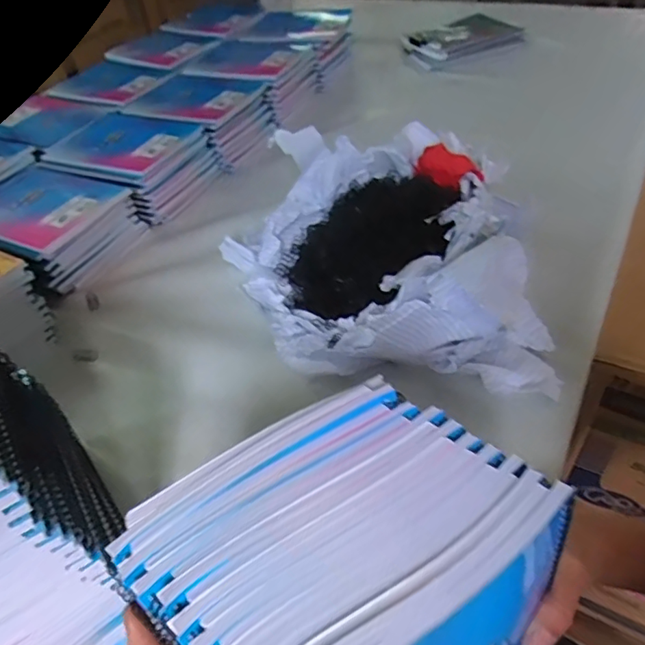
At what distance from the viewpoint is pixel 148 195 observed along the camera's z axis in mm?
747

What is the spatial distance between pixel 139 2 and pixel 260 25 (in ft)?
1.66

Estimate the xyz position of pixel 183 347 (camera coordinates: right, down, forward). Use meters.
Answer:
(-0.156, 0.028, 0.604)

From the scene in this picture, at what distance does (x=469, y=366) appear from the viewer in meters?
0.48

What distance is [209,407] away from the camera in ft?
1.77

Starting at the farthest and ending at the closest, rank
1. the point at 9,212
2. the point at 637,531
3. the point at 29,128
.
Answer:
1. the point at 29,128
2. the point at 9,212
3. the point at 637,531

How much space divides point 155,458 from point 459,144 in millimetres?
488

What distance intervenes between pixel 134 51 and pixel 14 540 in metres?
1.10

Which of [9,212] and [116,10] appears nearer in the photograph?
[9,212]

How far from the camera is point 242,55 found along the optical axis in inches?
41.45

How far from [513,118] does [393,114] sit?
0.24m

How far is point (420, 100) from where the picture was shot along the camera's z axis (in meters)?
1.10

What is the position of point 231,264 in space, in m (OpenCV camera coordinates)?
(-0.118, -0.075, 0.696)

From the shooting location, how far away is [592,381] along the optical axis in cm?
59.3

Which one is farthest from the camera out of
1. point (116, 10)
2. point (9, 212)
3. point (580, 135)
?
point (116, 10)

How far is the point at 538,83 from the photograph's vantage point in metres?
1.05

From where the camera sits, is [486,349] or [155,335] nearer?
[486,349]

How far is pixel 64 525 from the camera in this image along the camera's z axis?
0.32 meters

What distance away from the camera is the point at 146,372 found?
58.5cm

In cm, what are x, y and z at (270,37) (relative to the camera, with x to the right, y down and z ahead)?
(-10.4, -57.2, 107.7)

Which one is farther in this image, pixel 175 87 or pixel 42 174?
pixel 175 87

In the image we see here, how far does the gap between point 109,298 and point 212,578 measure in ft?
1.76

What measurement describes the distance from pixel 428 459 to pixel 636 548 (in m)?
0.18
